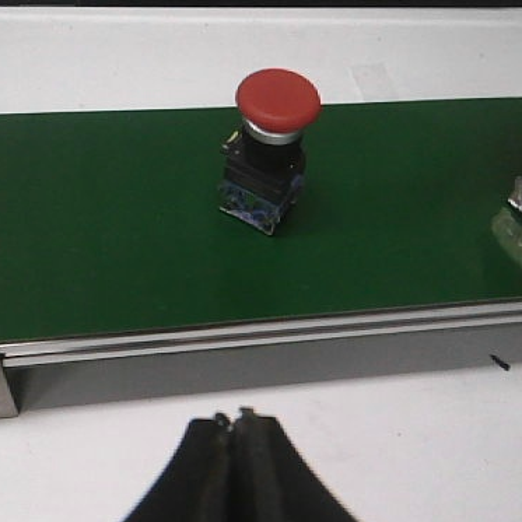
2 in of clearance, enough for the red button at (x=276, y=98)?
yes
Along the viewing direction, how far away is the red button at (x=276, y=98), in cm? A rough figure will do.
29 cm
